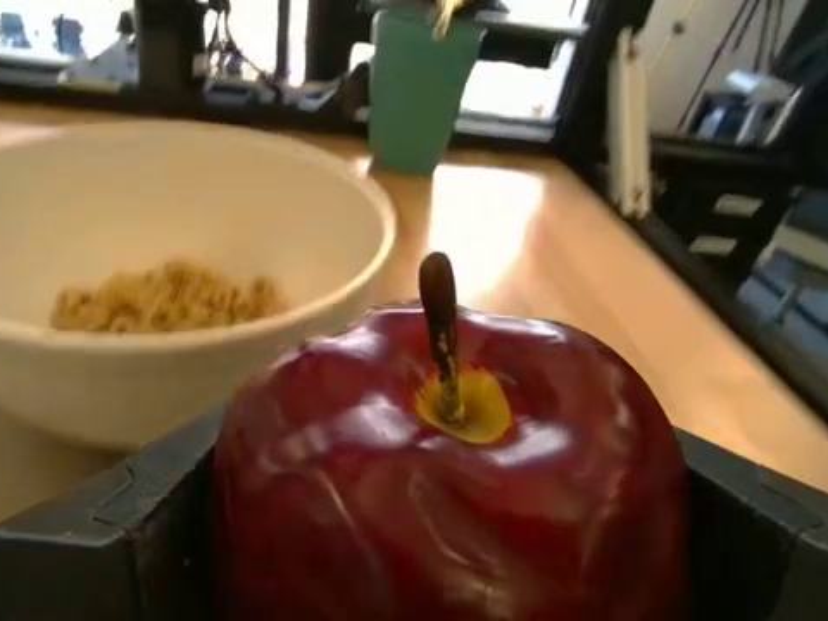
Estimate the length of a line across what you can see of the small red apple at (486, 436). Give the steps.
Actual size ≈ 6.0 cm
Edge pixels: (219, 436), (675, 436)
Apparent size = 675 - 219 = 456 px
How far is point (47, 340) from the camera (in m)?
0.12
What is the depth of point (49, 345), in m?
0.12
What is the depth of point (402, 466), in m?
0.06
